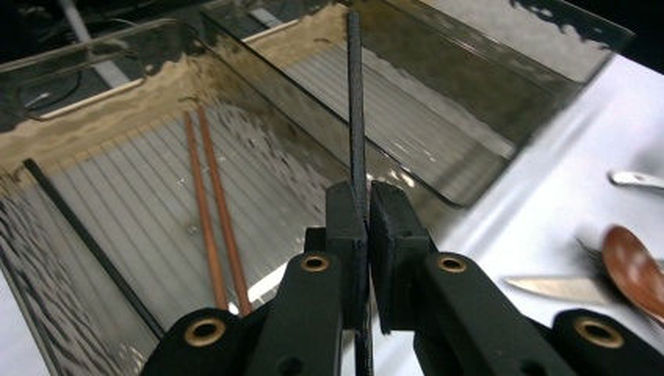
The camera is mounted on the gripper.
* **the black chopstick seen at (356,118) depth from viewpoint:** 118mm
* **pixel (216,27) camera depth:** 267mm
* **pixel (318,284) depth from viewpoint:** 65mm
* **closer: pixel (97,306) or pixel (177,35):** pixel (97,306)
